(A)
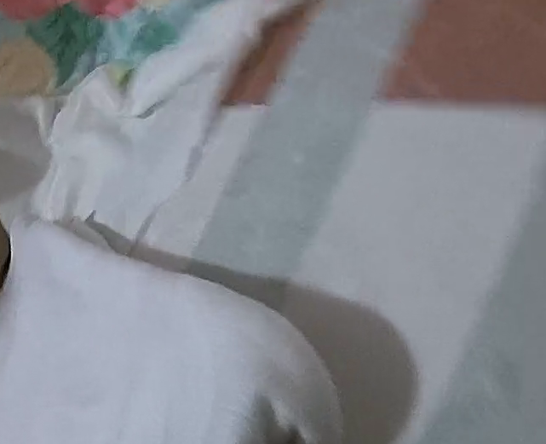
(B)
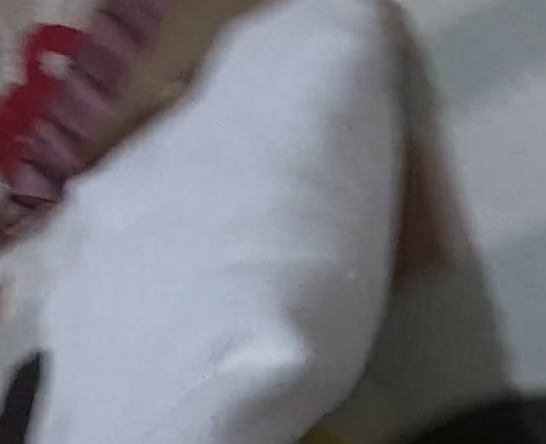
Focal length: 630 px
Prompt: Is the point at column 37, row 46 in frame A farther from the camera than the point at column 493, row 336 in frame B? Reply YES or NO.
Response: YES

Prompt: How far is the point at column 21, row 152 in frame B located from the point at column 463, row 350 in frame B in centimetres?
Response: 44.4

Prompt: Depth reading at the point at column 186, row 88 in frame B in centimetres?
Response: 47.0

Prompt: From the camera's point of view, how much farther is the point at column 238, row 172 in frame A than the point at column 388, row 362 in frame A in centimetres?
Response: 9.4

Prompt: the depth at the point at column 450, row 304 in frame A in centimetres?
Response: 14.1

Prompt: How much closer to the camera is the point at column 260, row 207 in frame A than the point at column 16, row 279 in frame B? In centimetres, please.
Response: 32.2

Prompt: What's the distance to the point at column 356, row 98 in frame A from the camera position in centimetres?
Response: 20.6

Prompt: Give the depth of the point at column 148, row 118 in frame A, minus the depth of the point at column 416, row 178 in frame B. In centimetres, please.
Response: 7.1

